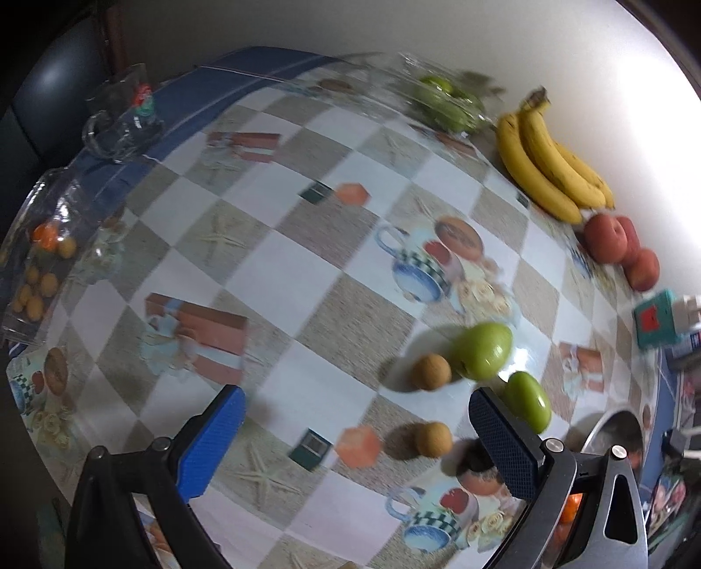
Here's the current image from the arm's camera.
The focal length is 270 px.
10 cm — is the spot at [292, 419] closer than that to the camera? No
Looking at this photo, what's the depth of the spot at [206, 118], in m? 0.241
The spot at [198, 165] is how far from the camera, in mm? 214
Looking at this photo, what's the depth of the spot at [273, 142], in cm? 23.3
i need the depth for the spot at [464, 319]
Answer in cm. 20.3
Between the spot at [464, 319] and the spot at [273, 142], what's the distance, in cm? 25.2
